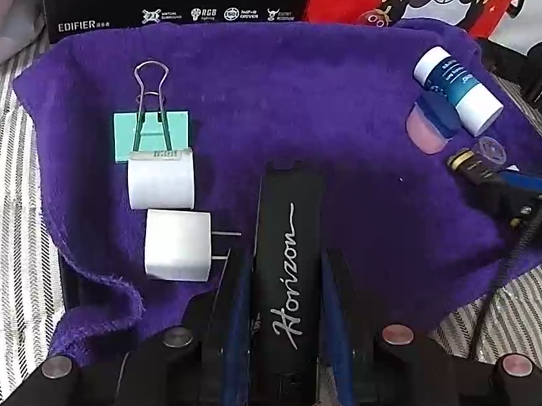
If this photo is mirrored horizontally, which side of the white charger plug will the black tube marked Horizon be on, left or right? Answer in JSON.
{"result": "left"}
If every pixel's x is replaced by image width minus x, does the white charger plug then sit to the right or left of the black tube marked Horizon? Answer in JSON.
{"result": "right"}
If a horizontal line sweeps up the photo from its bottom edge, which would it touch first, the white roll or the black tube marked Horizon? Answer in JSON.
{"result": "the black tube marked Horizon"}
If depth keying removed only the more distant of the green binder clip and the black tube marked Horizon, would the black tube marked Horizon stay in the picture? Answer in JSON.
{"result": "yes"}
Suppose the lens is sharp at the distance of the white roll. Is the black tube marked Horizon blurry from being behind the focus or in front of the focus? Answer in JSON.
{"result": "in front of the focus"}
